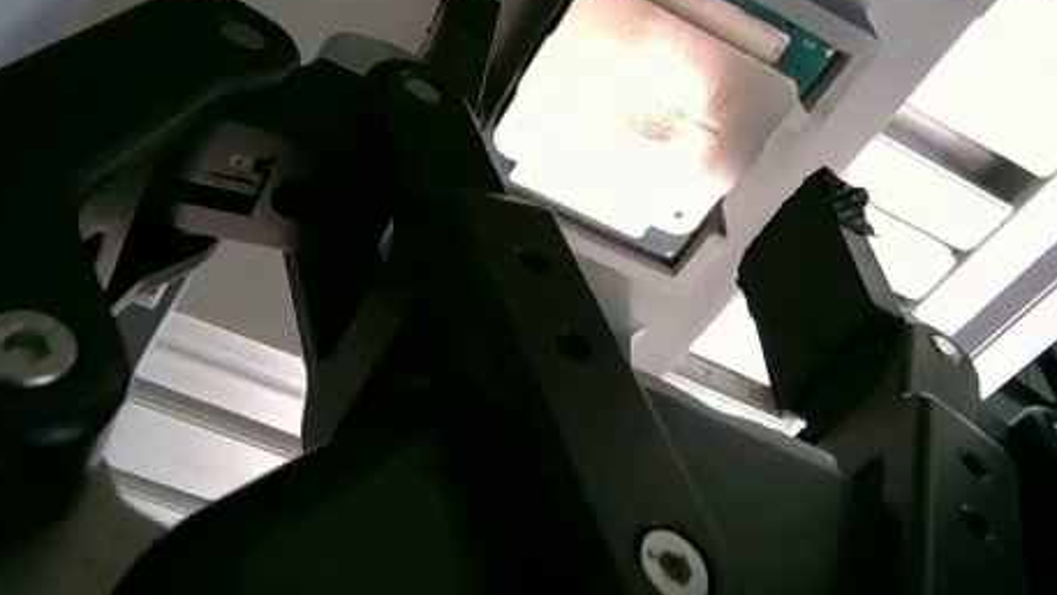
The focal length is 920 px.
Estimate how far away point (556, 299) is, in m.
0.083
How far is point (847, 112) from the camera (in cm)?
17.4
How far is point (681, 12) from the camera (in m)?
0.150
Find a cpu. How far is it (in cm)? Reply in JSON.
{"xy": [637, 119], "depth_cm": 15.9}
